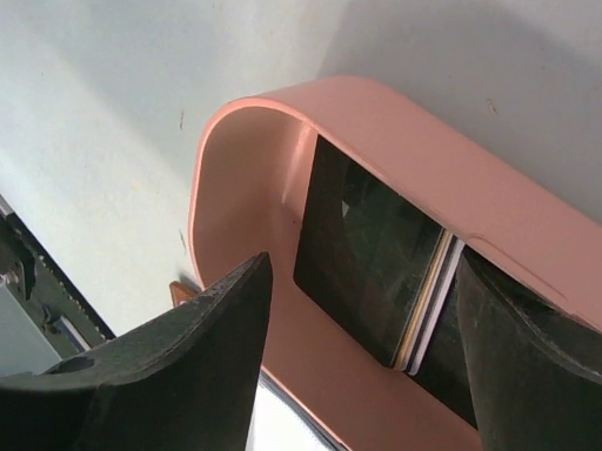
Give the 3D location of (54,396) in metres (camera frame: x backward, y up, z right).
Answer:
(-0.051, -0.016, -0.023)

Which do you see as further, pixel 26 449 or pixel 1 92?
pixel 1 92

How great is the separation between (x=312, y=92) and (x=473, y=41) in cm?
4.5

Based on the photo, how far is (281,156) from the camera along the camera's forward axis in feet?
0.578

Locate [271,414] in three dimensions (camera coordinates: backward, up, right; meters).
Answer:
(-0.251, -0.091, -0.013)

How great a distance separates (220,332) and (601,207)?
98 mm

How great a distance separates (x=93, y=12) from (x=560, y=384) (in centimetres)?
25.1

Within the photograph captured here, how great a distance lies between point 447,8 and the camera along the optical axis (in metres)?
0.128

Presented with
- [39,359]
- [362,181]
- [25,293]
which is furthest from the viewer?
[39,359]

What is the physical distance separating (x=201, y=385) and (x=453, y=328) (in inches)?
3.57

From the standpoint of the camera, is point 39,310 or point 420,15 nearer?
point 420,15

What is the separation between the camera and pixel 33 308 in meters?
0.508

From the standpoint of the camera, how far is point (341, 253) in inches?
6.80

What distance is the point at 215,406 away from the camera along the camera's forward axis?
10.1 centimetres

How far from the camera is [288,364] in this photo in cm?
18.4

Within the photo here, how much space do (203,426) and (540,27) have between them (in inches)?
4.48

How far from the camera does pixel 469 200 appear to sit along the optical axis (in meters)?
0.116

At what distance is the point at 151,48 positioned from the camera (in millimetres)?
225

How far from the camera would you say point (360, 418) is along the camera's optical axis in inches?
6.89

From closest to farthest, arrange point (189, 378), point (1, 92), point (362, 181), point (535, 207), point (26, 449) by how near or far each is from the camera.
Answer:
point (26, 449)
point (189, 378)
point (535, 207)
point (362, 181)
point (1, 92)

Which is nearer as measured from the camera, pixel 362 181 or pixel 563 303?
pixel 563 303

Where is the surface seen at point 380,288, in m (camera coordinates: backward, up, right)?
(-0.167, -0.021, 0.027)

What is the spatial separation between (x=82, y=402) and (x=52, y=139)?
31.8cm
